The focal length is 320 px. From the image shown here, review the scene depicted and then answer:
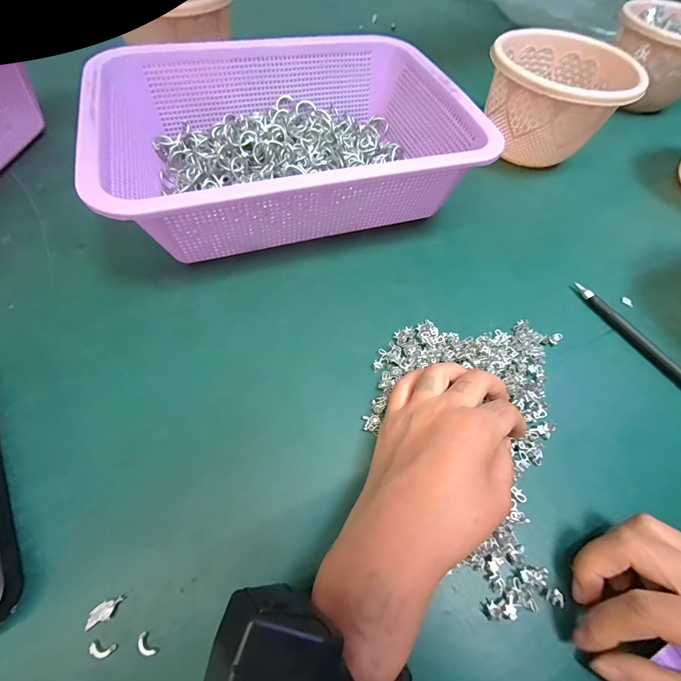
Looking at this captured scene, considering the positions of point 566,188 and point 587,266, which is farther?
point 566,188

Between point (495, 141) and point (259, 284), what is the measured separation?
0.704ft

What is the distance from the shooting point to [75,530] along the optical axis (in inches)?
6.73

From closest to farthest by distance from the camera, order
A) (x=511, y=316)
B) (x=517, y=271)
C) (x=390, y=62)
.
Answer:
(x=511, y=316)
(x=517, y=271)
(x=390, y=62)

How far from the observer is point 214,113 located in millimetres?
328

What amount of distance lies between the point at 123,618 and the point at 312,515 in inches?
4.00

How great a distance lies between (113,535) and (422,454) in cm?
17.1

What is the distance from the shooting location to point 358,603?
0.122m

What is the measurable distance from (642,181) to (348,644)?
52.1 cm

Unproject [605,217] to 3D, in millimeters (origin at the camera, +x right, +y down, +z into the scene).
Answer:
(274, -128, 330)

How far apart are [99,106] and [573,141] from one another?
427mm

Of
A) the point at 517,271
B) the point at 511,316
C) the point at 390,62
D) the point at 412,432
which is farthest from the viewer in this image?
the point at 390,62

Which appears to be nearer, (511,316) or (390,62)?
(511,316)

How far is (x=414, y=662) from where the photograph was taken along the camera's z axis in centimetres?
15.8

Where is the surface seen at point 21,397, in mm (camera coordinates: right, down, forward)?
(-208, 37, 208)

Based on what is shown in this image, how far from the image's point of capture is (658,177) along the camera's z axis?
37.7 cm

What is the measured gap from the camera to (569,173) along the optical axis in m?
0.365

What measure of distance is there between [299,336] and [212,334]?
6.5 cm

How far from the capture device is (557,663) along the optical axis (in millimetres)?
161

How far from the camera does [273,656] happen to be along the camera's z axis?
0.089 m

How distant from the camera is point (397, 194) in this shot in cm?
27.6

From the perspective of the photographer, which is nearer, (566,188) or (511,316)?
(511,316)

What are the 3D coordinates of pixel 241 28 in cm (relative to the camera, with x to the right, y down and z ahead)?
(-19.7, -61.8, 63.1)
